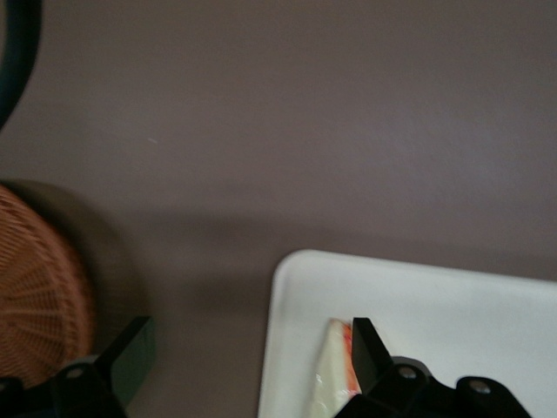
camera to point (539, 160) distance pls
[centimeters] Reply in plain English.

Point (539, 160) appears at a camera distance of 29.4 centimeters.

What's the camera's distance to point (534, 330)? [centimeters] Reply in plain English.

The z-distance from the camera to point (534, 330) is 30.4 centimeters.

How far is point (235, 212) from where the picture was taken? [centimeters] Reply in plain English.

From where the picture was taken, point (235, 212) is about 32.9 centimeters away.

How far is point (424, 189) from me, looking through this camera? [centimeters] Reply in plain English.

In camera coordinates, point (424, 189) has a depth of 30.7 centimeters.

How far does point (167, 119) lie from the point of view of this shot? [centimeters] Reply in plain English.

Looking through the camera, point (167, 119) is about 32.9 centimeters away.

